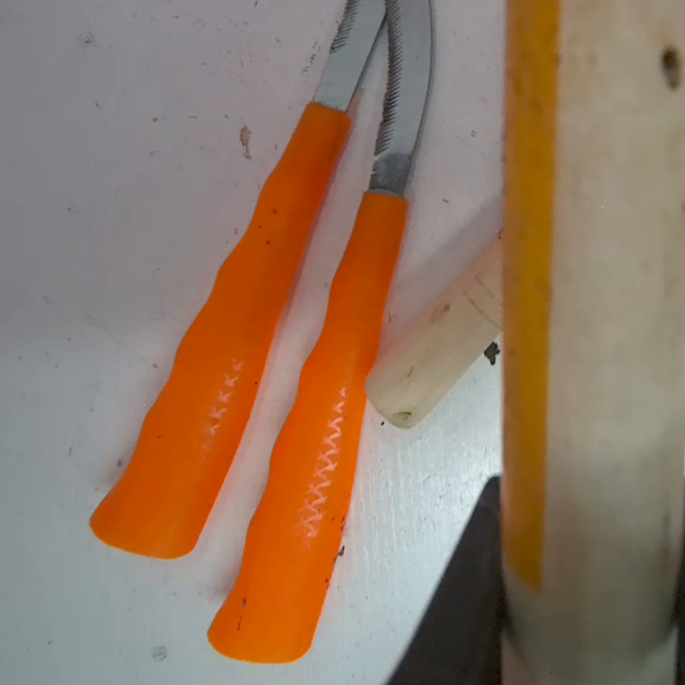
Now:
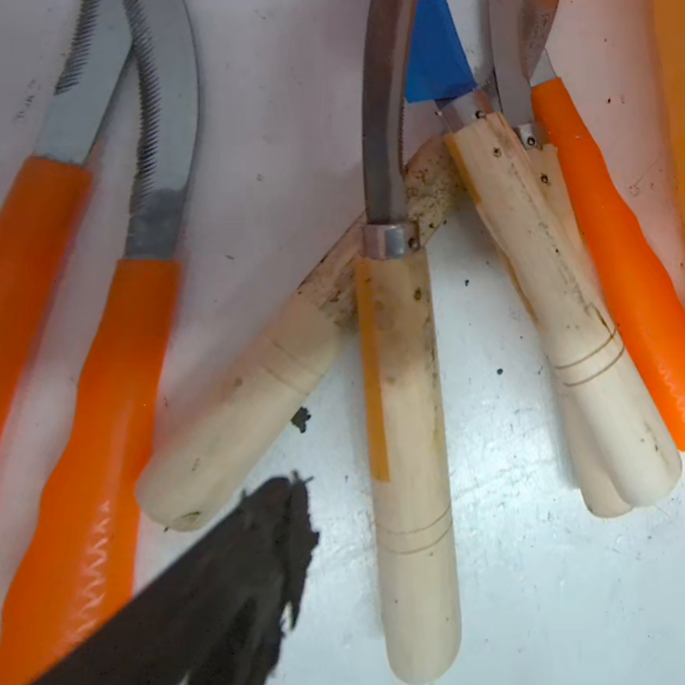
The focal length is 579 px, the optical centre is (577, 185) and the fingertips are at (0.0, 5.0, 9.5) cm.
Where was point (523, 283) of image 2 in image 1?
out of view
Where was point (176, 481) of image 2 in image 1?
[395, 382]
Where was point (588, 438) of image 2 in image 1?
out of view
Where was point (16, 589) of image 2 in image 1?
[279, 444]
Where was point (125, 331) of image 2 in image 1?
[365, 251]
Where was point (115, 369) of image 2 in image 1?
[357, 281]
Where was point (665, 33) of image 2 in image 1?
out of view
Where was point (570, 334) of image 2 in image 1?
out of view
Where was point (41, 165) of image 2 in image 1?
[317, 110]
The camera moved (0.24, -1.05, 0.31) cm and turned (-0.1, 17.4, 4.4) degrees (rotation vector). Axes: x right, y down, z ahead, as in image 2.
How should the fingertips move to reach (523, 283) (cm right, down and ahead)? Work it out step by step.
Same point in image 1: out of view, so can't triangulate
Depth by eye ≈ 18.4 cm
Right of the camera ≈ -1.7 cm
Down from the camera ≈ 2.9 cm
From the fingertips = (right, down, depth) - fingertips = (-1.7, 2.9, 18.4) - (0.0, 5.0, 9.5) = (-1.7, -2.1, 8.9) cm
Between the fingers? no
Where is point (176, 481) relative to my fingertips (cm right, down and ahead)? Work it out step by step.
Same point in image 1: (395, 382)
Lens distortion: small
With the camera's turn undone = (395, 382) rotated by (0.1, -17.4, -4.4) degrees = (194, 435)
Parallax in y = 435 - 481 = -46 px
Pixels from centre = 435 - 185 = 250 px
Depth = (focal length · move down - pixels from centre · move ahead) / parallax = (579 · (-1.05) - 250 · 0.31) / (-46) = (-607.95 - 77.5) / (-46) = -685.45 / (-46) = 14.9 cm
Right of the camera ≈ -10.4 cm
Down from the camera ≈ 7.2 cm
From the fingertips = (right, down, depth) - fingertips = (-10.4, 7.2, 14.9) - (0.0, 5.0, 9.5) = (-10.4, 2.2, 5.4) cm
Between the fingers? no
